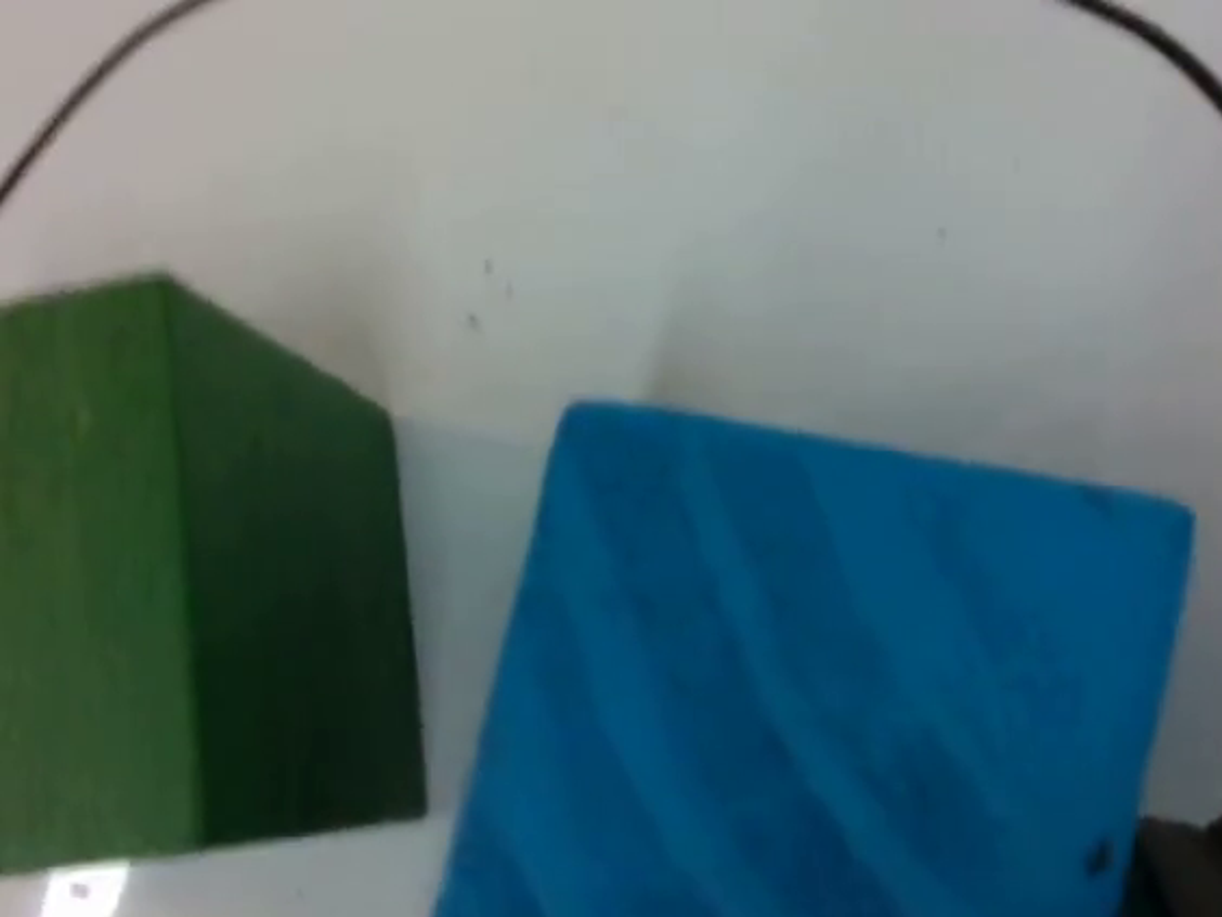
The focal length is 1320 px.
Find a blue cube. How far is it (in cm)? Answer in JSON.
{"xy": [802, 740], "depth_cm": 9.9}
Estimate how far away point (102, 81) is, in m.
0.176
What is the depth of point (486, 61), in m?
0.169
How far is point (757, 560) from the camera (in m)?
0.102
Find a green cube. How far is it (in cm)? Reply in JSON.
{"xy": [196, 562], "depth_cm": 11.1}
